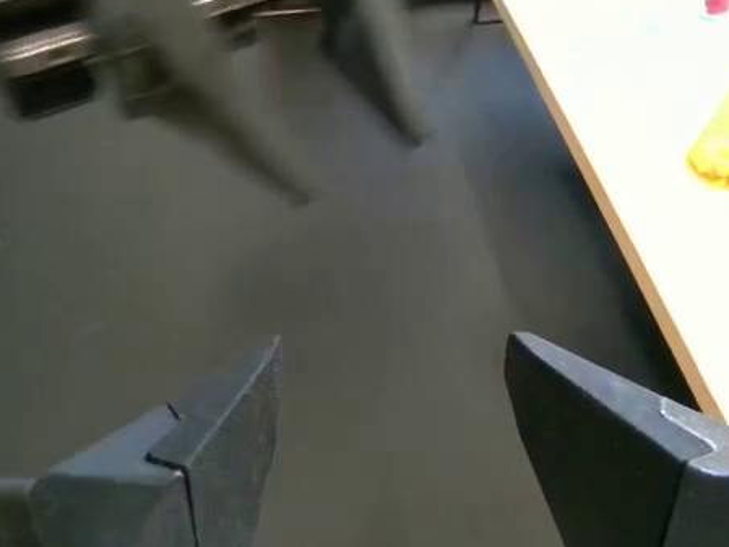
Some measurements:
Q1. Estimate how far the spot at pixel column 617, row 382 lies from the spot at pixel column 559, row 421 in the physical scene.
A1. About 1.1 cm

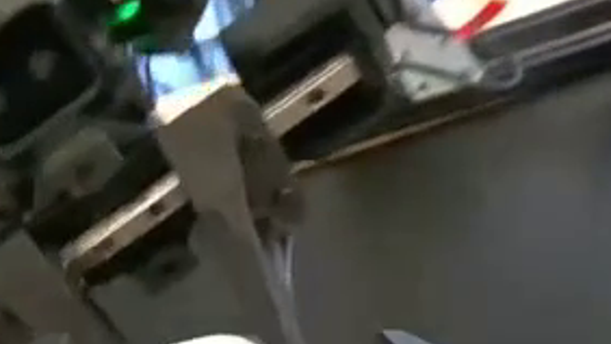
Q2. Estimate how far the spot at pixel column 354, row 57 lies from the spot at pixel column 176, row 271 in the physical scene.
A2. About 8.8 cm

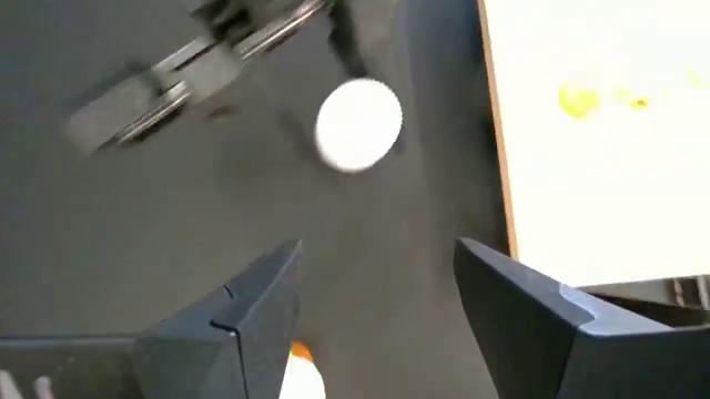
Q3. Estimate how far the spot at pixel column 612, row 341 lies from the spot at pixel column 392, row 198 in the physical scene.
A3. About 27.2 cm

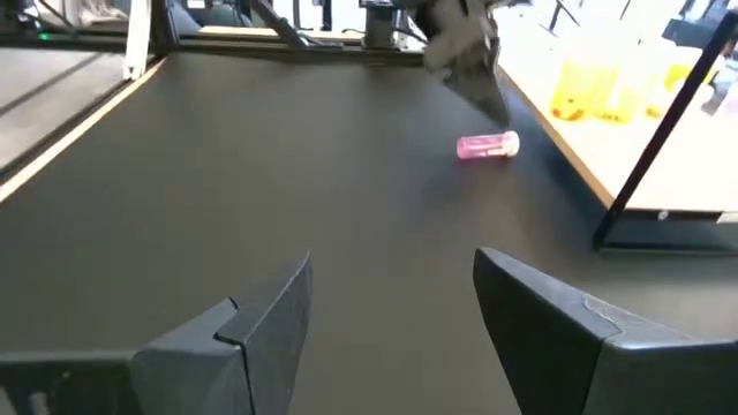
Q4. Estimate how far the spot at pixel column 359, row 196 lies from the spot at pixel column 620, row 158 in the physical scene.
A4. About 23.5 cm

